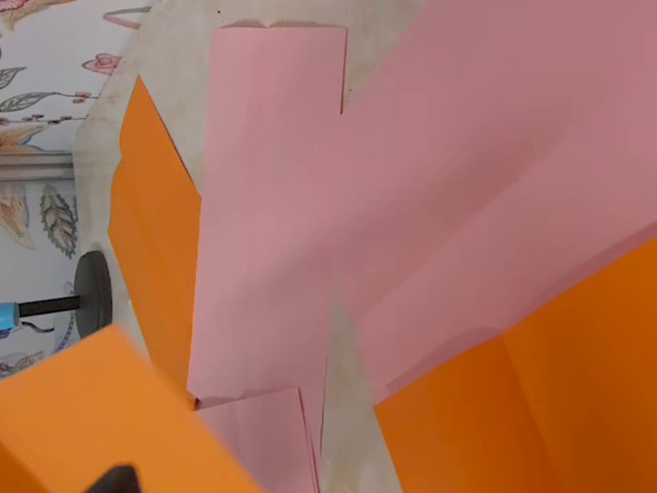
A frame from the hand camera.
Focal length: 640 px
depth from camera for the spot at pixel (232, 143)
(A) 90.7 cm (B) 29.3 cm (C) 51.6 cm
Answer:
(C)
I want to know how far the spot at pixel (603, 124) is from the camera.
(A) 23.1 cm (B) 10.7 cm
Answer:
(A)
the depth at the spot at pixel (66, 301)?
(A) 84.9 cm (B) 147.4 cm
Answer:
(A)
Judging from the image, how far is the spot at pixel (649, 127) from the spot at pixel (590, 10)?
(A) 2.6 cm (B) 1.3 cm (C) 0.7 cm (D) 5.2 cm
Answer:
(D)
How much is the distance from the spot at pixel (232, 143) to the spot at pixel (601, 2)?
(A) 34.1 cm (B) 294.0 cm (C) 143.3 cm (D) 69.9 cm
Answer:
(A)
